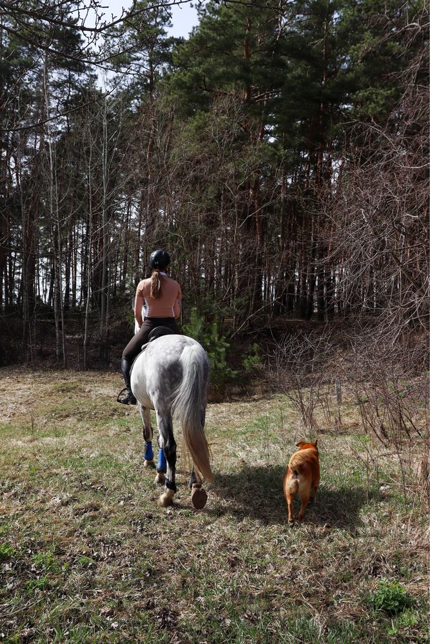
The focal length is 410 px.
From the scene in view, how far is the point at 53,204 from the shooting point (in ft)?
49.2

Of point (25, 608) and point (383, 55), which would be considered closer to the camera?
point (25, 608)

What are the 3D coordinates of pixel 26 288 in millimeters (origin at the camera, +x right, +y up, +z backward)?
(-6774, 1218, -14852)

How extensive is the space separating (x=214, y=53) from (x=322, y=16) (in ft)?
16.6

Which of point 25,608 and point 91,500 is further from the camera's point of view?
point 91,500

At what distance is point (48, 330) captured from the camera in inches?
766

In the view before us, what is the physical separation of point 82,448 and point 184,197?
407 inches

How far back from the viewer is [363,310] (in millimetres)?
5996

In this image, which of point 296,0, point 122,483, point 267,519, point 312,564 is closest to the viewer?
point 296,0

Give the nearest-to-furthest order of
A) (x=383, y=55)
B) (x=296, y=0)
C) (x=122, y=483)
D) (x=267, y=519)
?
(x=296, y=0)
(x=267, y=519)
(x=122, y=483)
(x=383, y=55)

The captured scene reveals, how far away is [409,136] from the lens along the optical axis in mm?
5348

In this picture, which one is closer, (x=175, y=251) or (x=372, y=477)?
(x=372, y=477)

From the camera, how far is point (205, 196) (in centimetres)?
1494

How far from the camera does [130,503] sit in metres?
4.43

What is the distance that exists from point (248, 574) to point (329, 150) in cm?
1667

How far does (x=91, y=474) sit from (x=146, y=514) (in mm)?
1258

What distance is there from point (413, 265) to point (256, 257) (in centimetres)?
1022

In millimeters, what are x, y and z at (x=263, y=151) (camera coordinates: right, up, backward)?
(1765, 6247, -15062)

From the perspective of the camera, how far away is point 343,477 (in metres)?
4.76

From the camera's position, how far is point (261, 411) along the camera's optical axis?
9.24 metres

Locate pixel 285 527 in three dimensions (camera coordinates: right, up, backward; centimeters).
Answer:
(66, -192, -386)

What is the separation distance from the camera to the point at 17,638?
261 cm

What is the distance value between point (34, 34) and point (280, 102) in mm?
14949
